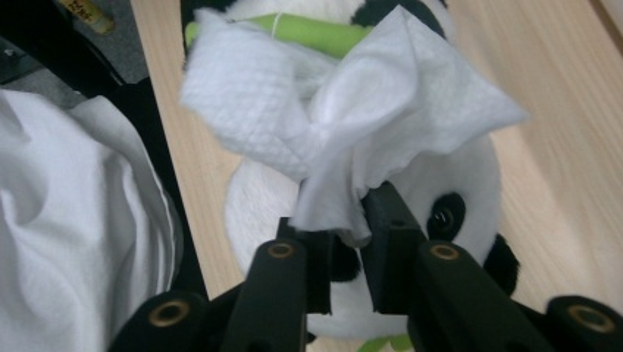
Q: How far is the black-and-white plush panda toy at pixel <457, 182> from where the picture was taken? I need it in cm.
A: It's 9.9 centimetres away.
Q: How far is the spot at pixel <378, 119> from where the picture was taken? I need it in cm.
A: It's 7.9 centimetres away.
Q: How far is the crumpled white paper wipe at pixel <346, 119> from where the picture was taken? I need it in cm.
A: It's 8.1 centimetres away.
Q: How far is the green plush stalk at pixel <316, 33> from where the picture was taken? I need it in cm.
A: It's 10.4 centimetres away.
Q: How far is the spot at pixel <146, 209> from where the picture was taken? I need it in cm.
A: It's 30.2 centimetres away.
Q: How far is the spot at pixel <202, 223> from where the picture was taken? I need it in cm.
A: It's 23.4 centimetres away.
